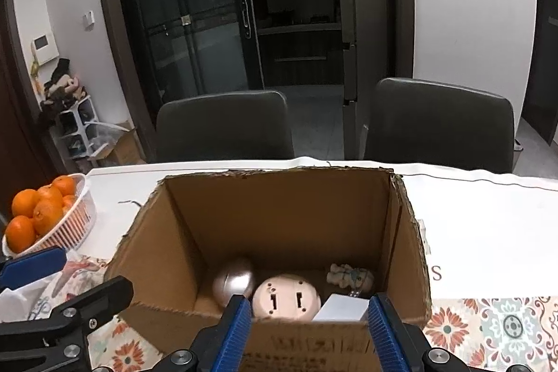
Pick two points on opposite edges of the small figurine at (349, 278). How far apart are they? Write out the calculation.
Actual size ≈ 5.4 cm
Endpoints: (327, 273), (373, 285)
Size in pixels = sqrt((373 - 327)^2 + (285 - 273)^2) = 48 px
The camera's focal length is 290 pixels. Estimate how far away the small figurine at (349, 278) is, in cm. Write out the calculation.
Depth = focal length * actual size / size in pixels = 290 * 5.4 / 48 = 32.6 cm
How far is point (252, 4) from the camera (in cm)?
106.5
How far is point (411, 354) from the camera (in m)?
0.07
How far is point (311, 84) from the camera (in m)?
3.05
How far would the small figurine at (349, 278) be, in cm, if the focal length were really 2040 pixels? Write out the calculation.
Depth = focal length * actual size / size in pixels = 2040 * 5.4 / 48 = 229.5 cm
